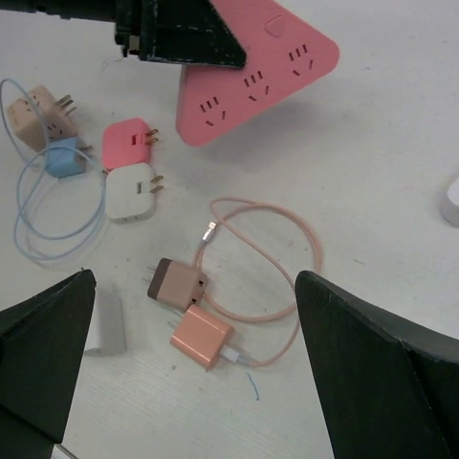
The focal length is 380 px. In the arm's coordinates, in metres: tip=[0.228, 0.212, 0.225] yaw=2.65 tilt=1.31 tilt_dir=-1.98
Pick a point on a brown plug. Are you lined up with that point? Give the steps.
Brown plug: at (177, 283)
Going straight down, the gripper lands at: (268, 348)
Gap right in the picture ≈ -0.076 m
Gap up in the picture ≈ 0.057 m
Picture right, in the arm's axes = (cos(yaw), sin(yaw)) = (cos(2.65), sin(2.65)) = (-0.882, 0.472)
Picture up, in the arm's axes = (-sin(yaw), cos(yaw)) = (-0.472, -0.882)
Move = gap right × picture right + gap up × picture up = -0.076 × (-0.882, 0.472) + 0.057 × (-0.472, -0.882) = (0.040, -0.086) m
Goal = tip + move = (0.228, 0.212) + (0.040, -0.086) = (0.268, 0.126) m
Length of the move = √(0.040² + (-0.086)²) = 0.095 m
Lined up (within 0.02 m)? 0.095 ≥ 0.02, so no
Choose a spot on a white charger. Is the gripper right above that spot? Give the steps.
White charger: at (106, 325)
Going straight down, the gripper lands at: (268, 348)
Gap right in the picture ≈ -0.160 m
Gap up in the picture ≈ 0.026 m
Picture right, in the arm's axes = (cos(yaw), sin(yaw)) = (cos(2.65), sin(2.65)) = (-0.882, 0.472)
Picture up, in the arm's axes = (-sin(yaw), cos(yaw)) = (-0.472, -0.882)
Move = gap right × picture right + gap up × picture up = -0.160 × (-0.882, 0.472) + 0.026 × (-0.472, -0.882) = (0.129, -0.098) m
Goal = tip + move = (0.228, 0.212) + (0.129, -0.098) = (0.357, 0.114) m
Length of the move = √(0.129² + (-0.098)²) = 0.162 m
Lined up (within 0.02 m)? 0.162 ≥ 0.02, so no
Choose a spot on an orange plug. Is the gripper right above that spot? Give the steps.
Orange plug: at (202, 337)
Going straight down, the gripper lands at: (268, 348)
Gap right in the picture ≈ -0.052 m
Gap up in the picture ≈ 0.008 m
Picture right, in the arm's axes = (cos(yaw), sin(yaw)) = (cos(2.65), sin(2.65)) = (-0.882, 0.472)
Picture up, in the arm's axes = (-sin(yaw), cos(yaw)) = (-0.472, -0.882)
Move = gap right × picture right + gap up × picture up = -0.052 × (-0.882, 0.472) + 0.008 × (-0.472, -0.882) = (0.042, -0.032) m
Goal = tip + move = (0.228, 0.212) + (0.042, -0.032) = (0.270, 0.180) m
Length of the move = √(0.042² + (-0.032)²) = 0.053 m
Lined up (within 0.02 m)? 0.053 ≥ 0.02, so no
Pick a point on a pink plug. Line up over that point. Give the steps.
Pink plug: at (127, 143)
Going straight down, the gripper lands at: (268, 348)
Gap right in the picture ≈ -0.142 m
Gap up in the picture ≈ 0.232 m
Picture right, in the arm's axes = (cos(yaw), sin(yaw)) = (cos(2.65), sin(2.65)) = (-0.882, 0.472)
Picture up, in the arm's axes = (-sin(yaw), cos(yaw)) = (-0.472, -0.882)
Move = gap right × picture right + gap up × picture up = -0.142 × (-0.882, 0.472) + 0.232 × (-0.472, -0.882) = (0.016, -0.272) m
Goal = tip + move = (0.228, 0.212) + (0.016, -0.272) = (0.244, -0.060) m
Length of the move = √(0.016² + (-0.272)²) = 0.272 m
Already lined up (within 0.02 m)? 0.272 ≥ 0.02, so no
